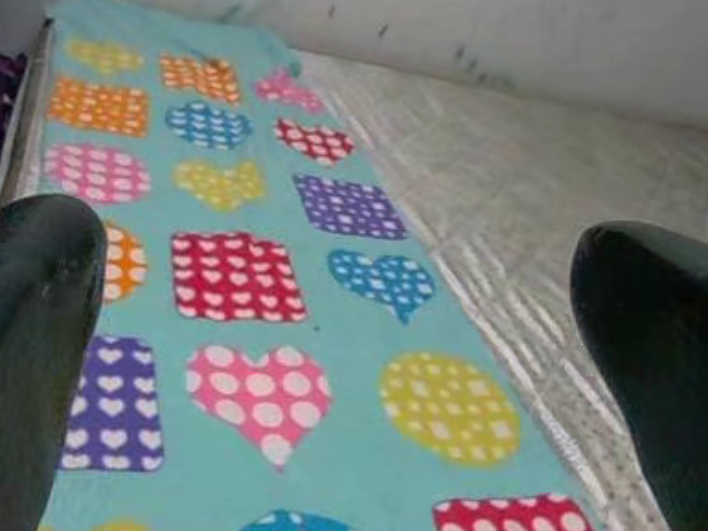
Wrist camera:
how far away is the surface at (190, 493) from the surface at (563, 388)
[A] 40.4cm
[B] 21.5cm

[A]

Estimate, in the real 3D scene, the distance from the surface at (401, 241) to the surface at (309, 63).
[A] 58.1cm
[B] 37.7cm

[A]

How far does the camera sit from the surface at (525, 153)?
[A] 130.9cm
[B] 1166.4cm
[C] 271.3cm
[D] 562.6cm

[A]

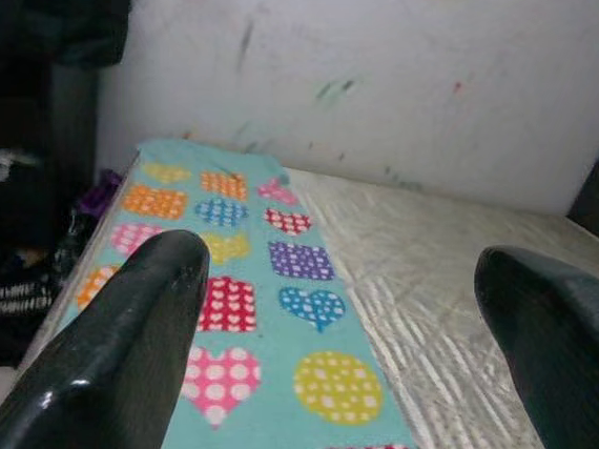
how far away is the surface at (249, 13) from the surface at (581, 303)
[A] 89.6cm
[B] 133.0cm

[B]

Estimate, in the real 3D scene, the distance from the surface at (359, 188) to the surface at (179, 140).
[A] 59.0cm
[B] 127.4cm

[A]

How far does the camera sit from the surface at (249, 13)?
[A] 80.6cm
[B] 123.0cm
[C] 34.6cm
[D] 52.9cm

[B]

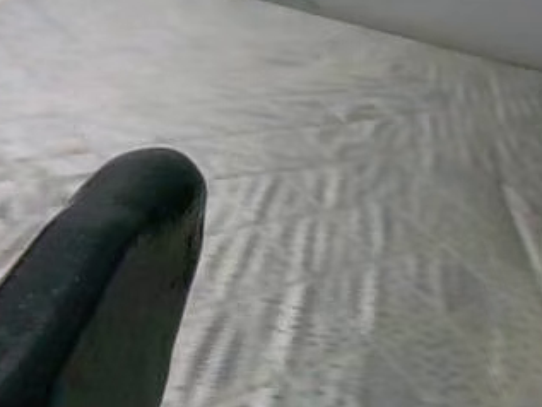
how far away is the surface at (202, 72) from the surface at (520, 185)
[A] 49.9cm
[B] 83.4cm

[A]

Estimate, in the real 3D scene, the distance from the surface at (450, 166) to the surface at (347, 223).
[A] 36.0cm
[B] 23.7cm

[B]

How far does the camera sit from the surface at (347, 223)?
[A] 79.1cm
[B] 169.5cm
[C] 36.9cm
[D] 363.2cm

[A]

